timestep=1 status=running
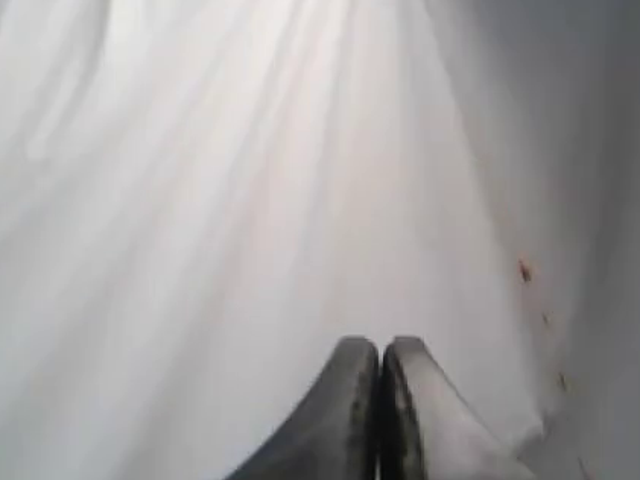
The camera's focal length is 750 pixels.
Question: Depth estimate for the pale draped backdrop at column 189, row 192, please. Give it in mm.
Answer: 981 millimeters

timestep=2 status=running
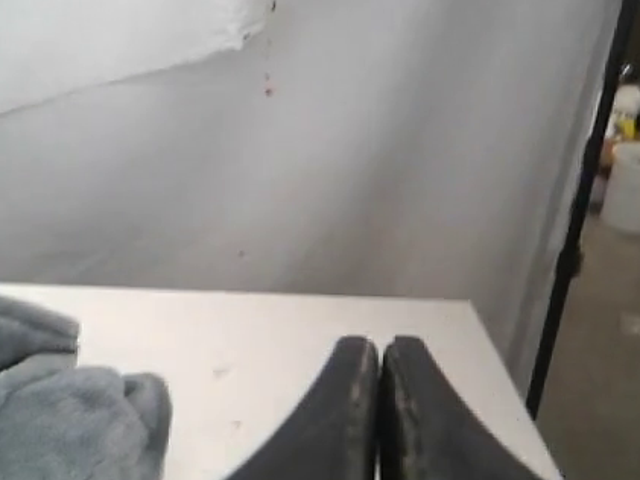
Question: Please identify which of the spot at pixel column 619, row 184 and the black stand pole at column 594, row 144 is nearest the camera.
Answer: The black stand pole at column 594, row 144

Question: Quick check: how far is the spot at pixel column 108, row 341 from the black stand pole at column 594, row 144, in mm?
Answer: 742 millimeters

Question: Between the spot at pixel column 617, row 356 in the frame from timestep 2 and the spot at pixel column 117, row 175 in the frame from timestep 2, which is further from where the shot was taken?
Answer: The spot at pixel column 617, row 356 in the frame from timestep 2

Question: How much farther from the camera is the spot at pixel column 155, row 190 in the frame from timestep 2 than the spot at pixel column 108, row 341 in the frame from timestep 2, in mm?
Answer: 331 millimeters

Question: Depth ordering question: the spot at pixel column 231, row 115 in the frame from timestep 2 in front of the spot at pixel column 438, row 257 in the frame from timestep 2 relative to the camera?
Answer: Yep

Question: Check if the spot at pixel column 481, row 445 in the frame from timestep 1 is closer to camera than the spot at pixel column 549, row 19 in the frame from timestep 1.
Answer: Yep

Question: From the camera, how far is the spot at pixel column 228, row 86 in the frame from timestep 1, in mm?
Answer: 981 millimeters

